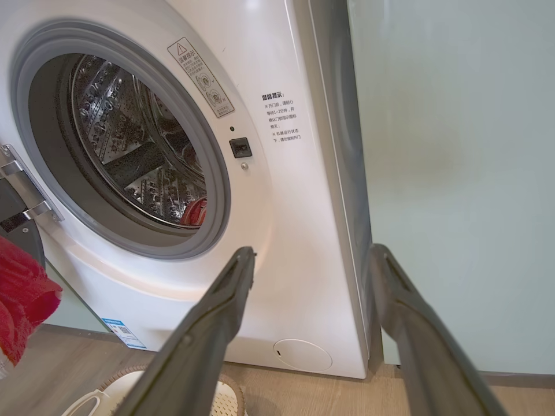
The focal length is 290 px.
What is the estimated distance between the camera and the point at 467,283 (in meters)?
0.319

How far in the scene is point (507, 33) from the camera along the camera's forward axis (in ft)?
0.623

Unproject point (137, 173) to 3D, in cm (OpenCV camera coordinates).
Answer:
(-30.9, -7.6, 66.3)

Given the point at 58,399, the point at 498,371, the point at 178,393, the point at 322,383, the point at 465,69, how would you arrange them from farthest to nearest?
the point at 58,399 → the point at 322,383 → the point at 498,371 → the point at 465,69 → the point at 178,393

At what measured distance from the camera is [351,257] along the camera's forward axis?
1.168 feet

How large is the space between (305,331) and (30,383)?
837 millimetres

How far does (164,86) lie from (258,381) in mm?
565

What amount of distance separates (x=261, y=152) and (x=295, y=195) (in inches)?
2.45

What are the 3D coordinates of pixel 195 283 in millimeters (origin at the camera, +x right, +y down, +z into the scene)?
(-142, 133, 511)

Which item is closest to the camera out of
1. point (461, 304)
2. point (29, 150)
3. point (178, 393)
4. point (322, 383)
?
point (178, 393)

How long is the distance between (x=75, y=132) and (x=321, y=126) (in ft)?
1.430

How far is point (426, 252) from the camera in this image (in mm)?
313

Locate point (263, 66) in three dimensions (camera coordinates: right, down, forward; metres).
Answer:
(-0.012, -0.127, 0.254)

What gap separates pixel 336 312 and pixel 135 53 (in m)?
0.408

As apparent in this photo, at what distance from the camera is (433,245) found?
0.305m

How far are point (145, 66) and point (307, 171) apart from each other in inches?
8.01

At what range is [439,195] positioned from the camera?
27.2 centimetres

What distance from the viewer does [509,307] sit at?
0.320 metres

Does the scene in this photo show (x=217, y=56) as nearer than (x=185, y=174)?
Yes

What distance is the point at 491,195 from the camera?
0.840 feet

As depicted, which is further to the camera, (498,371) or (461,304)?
(498,371)

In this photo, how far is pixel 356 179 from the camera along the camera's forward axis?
31.0 cm

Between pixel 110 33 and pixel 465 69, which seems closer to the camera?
pixel 465 69
